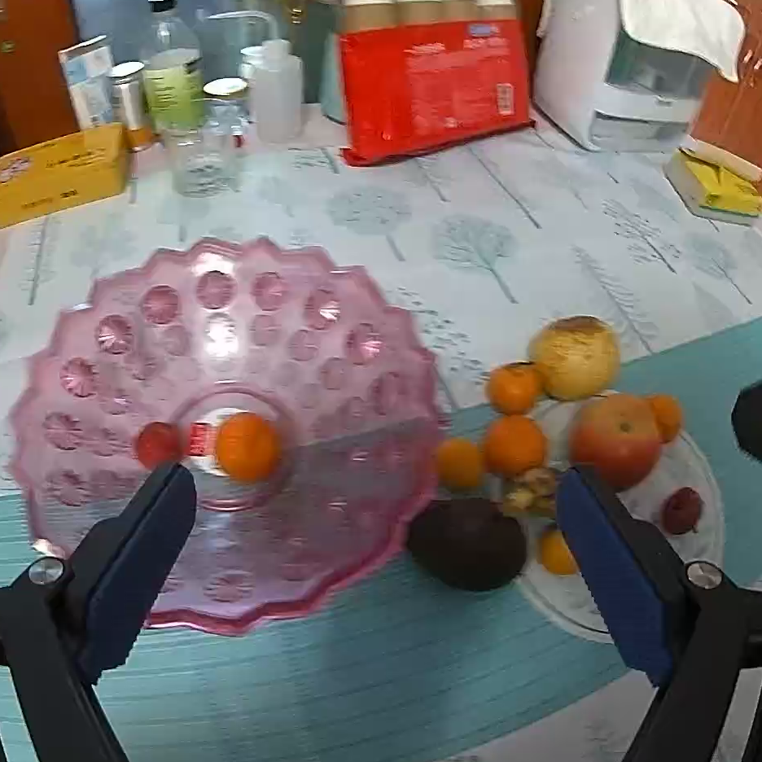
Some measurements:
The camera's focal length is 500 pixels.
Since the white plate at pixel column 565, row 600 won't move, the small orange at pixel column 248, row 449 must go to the right in the image to meet it.
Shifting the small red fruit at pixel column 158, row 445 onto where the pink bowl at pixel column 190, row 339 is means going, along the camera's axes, 0.001 m right, 0.069 m up and 0.065 m forward.
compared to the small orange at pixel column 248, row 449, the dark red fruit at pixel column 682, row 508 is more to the right in this shot.
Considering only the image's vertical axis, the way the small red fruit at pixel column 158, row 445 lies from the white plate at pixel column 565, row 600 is up.
